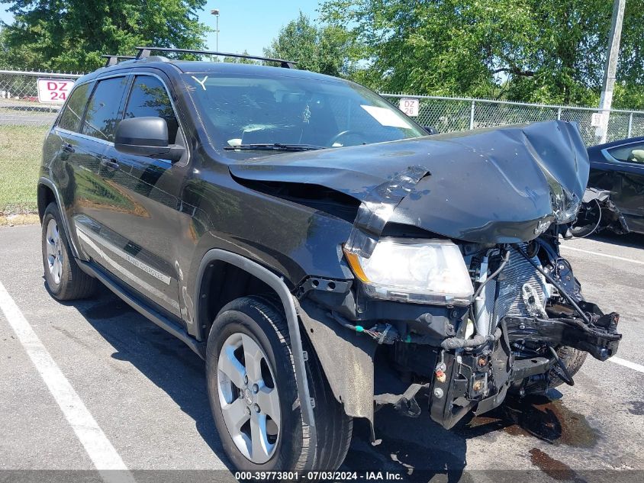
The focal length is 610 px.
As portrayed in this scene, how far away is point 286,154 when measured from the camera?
313 centimetres

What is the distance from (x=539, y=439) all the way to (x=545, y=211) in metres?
1.45

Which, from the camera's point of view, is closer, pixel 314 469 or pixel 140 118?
pixel 314 469

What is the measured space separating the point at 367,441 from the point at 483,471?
0.61 metres

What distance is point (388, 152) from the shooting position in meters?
2.85

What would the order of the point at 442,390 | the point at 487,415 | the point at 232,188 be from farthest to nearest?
1. the point at 487,415
2. the point at 232,188
3. the point at 442,390

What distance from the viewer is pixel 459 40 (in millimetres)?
19138

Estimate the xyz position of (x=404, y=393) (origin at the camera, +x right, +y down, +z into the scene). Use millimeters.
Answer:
(336, 616, 2457)

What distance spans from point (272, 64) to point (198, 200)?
9.39ft

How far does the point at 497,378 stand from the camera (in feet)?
8.27

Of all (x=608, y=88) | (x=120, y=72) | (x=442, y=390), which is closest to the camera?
(x=442, y=390)

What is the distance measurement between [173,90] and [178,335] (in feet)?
4.66

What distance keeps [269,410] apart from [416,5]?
20.5 metres

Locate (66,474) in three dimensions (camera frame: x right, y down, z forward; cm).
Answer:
(-124, 113, 294)

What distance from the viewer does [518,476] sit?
2.98 meters

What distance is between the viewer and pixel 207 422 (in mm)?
3450

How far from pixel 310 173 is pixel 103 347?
8.88 feet

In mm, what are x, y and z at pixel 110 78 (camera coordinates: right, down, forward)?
(-1602, -1230, 4583)

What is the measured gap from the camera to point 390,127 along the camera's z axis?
4101 millimetres

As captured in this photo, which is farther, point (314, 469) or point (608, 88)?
point (608, 88)

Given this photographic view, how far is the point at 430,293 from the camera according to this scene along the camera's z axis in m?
2.25

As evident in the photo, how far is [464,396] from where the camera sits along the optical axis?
2349 millimetres

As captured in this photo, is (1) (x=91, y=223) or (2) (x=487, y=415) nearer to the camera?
(2) (x=487, y=415)
